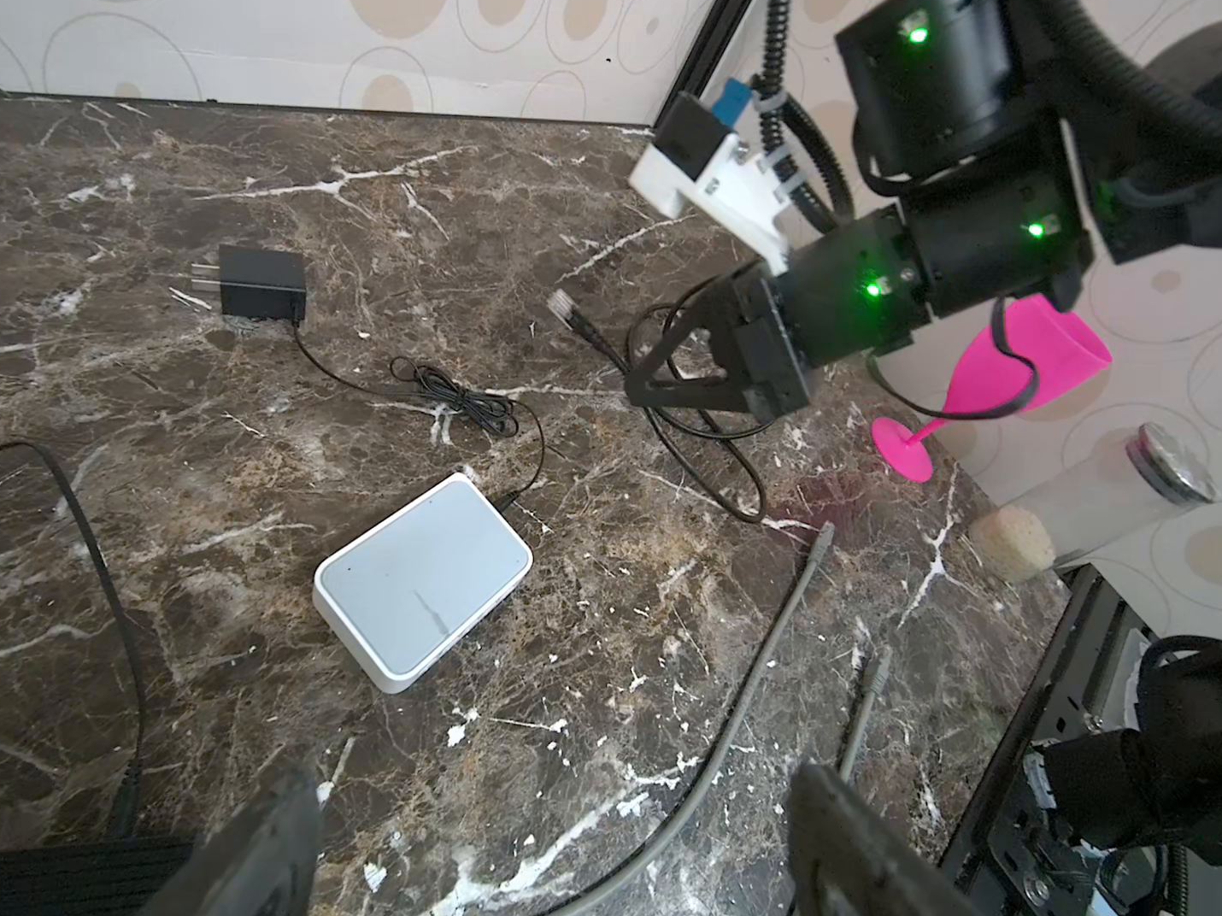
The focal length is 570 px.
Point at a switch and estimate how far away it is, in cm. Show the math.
Position in the image: (425, 572)
Edges: (344, 643), (496, 509)
Size in the image = √((496 - 344)² + (643 - 509)²) = 203 px
Actual size ≈ 10.6 cm
Depth = focal length · actual size / size in the image = 570 · 10.6 / 203 = 29.8 cm
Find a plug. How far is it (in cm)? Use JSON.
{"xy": [562, 302], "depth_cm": 49.8}
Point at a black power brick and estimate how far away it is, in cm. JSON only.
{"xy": [68, 892], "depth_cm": 19.0}
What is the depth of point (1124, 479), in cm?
45.6
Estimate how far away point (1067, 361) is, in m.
0.461
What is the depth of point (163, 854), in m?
0.204
